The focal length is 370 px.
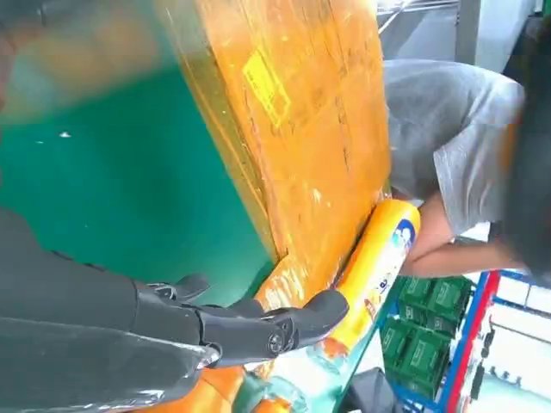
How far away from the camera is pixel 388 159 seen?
69.0cm

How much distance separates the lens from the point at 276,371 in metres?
0.496

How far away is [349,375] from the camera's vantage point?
2.449 ft

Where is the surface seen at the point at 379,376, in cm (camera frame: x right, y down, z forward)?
(24.0, 39.6, 87.5)

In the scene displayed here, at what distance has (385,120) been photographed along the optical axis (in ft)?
2.072

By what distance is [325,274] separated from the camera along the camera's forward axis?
0.565m

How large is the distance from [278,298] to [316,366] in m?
0.224

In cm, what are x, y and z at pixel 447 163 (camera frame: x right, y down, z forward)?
(29.7, -7.4, 66.4)

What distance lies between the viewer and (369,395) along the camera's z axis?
0.795 metres

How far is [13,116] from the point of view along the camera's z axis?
0.190m

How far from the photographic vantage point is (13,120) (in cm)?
19.0

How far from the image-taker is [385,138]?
650 mm

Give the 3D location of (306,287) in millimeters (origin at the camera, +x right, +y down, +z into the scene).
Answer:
(43, 113, 522)
